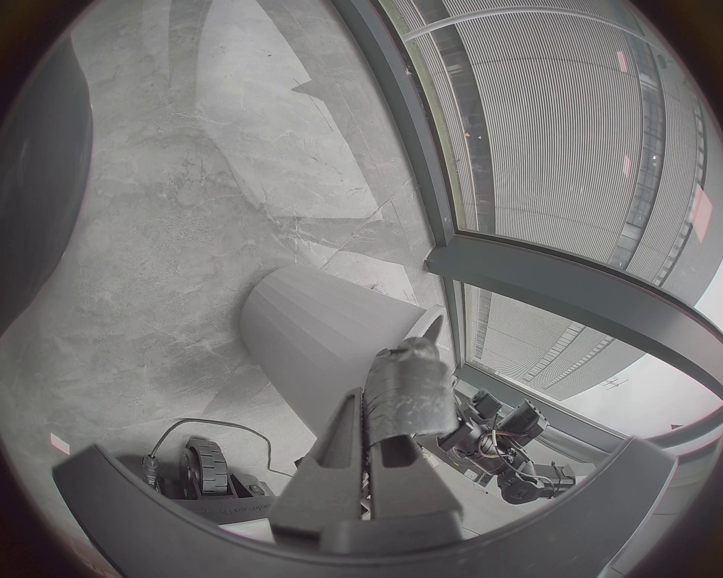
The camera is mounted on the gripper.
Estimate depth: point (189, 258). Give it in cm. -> Roughly 22.0 centimetres.
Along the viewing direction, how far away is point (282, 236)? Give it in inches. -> Estimated at 12.2 inches.
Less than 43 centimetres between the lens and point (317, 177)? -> yes
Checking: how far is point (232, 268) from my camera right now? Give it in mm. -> Depth: 270 millimetres.
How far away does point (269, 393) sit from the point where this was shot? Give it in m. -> 0.380 metres.
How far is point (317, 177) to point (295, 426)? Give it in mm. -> Approximately 613 millimetres.
